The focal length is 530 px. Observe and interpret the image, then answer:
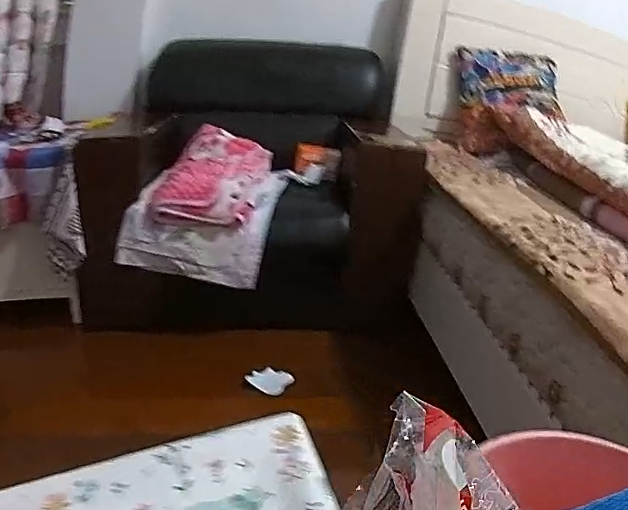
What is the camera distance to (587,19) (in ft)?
6.108

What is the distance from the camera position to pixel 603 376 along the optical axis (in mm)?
625

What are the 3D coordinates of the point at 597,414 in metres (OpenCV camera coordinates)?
(0.386, 0.209, 0.627)

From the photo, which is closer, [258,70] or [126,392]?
[126,392]

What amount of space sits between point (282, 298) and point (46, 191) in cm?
72.9

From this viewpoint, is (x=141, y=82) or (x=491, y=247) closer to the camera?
(x=491, y=247)

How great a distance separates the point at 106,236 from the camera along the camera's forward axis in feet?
4.399

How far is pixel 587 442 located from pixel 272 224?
3.559 feet

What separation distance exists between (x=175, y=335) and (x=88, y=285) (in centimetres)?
29.3

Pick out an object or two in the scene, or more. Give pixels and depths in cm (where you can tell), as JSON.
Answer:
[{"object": "floral cloth", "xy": [193, 506], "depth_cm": 31.8}, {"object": "clear red-and-white snack wrapper", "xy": [426, 480]}]

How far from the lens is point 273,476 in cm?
34.4

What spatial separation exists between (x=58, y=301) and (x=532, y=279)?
56.20 inches

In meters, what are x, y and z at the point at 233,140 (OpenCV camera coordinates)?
(-0.248, -0.347, 1.559)

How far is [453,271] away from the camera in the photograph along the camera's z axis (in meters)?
1.204

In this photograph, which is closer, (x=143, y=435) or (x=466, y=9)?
(x=143, y=435)

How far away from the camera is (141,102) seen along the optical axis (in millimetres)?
1839

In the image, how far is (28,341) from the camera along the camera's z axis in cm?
140.9

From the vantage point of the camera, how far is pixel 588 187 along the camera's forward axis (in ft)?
3.632
